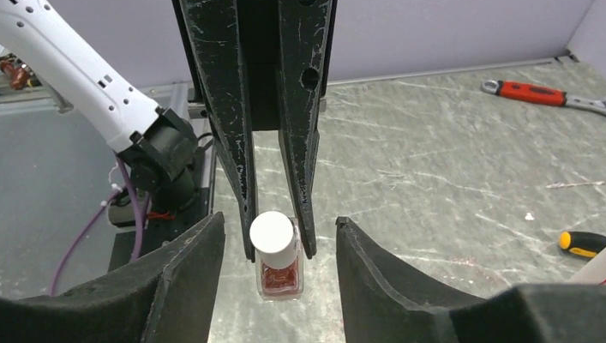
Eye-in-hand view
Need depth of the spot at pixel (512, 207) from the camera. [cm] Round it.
Around 52 centimeters.

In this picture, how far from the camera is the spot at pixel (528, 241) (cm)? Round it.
About 48 centimeters from the camera.

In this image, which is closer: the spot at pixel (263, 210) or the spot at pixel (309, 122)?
The nearer one is the spot at pixel (309, 122).

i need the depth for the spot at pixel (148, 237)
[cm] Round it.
That's 50 centimeters.

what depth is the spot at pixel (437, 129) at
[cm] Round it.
It's about 63 centimeters away.

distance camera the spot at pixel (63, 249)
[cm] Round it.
50 centimeters, roughly.

